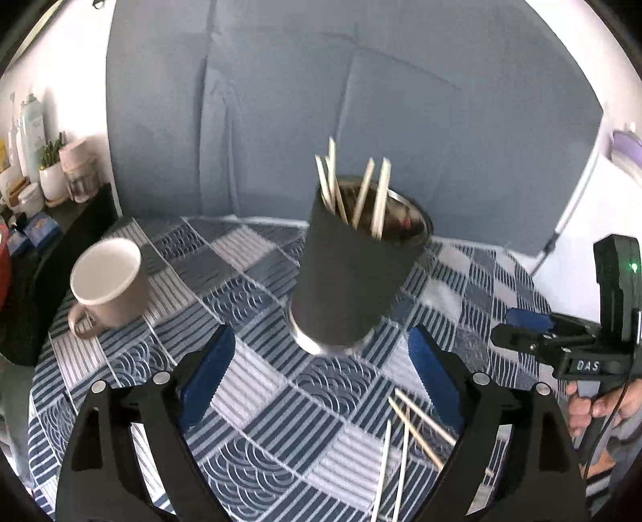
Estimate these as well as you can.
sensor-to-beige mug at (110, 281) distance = 0.210 meters.
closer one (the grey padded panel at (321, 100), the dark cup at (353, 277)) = The dark cup.
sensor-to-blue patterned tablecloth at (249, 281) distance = 0.320 meters.
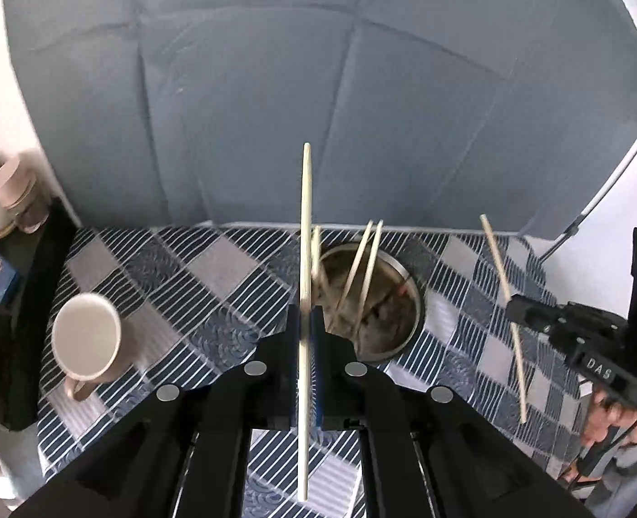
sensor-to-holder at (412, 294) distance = 0.231 meters.
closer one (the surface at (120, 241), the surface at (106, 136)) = The surface at (106, 136).
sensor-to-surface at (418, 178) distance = 0.371 meters.
